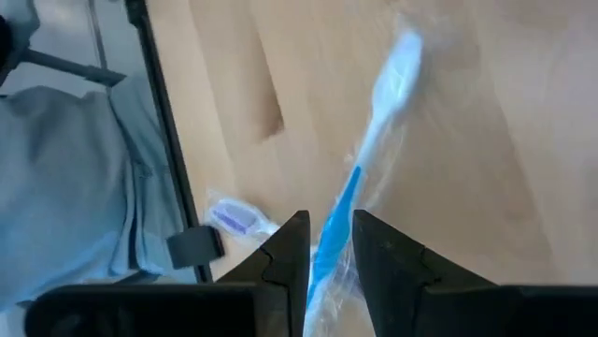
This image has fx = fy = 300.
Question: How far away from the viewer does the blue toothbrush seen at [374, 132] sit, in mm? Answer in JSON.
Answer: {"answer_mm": 137}

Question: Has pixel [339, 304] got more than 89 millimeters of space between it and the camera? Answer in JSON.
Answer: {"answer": true}

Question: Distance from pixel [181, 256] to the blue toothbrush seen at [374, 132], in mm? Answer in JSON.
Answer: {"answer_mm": 162}

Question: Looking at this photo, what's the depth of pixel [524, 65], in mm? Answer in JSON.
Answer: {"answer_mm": 106}

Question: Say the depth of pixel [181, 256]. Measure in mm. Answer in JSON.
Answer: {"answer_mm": 215}

